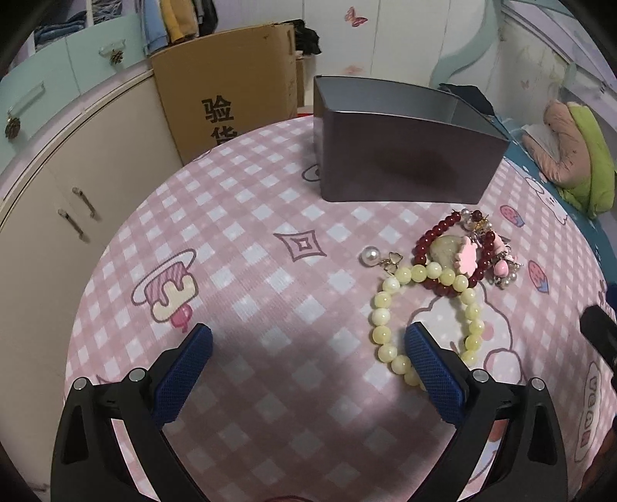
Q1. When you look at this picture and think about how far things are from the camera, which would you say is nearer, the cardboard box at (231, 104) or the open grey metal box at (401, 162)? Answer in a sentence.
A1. Looking at the cardboard box at (231, 104) and the open grey metal box at (401, 162), the camera sits closer to the open grey metal box.

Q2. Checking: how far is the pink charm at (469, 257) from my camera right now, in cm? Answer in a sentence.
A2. In this image, the depth of the pink charm at (469, 257) is roughly 12.1 centimetres.

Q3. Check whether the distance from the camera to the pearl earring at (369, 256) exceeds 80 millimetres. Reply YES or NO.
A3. YES.

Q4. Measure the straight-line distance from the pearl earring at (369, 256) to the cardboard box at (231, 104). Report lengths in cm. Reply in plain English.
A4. Straight-line distance, the pearl earring at (369, 256) to the cardboard box at (231, 104): 77.4 centimetres.

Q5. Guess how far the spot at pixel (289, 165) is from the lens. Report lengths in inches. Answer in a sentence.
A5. The distance from the camera to the spot at pixel (289, 165) is 7.6 inches.

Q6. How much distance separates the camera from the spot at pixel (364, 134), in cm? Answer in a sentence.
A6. From where the picture was taken, the spot at pixel (364, 134) is about 12.2 centimetres away.

